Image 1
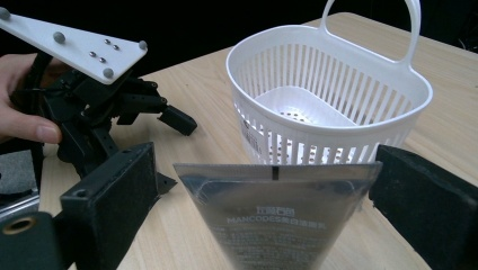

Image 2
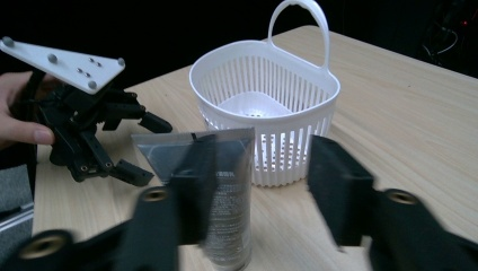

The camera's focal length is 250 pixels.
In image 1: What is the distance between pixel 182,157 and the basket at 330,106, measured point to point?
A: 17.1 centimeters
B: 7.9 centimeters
A
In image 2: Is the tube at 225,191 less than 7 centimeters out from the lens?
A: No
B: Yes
A
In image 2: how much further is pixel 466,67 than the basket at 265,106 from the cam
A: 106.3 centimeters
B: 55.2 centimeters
A
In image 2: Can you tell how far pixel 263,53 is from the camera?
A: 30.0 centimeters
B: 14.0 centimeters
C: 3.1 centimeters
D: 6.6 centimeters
A
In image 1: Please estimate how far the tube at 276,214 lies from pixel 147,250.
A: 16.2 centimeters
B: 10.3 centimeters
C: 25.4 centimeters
A
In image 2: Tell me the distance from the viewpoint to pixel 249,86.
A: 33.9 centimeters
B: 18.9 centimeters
A
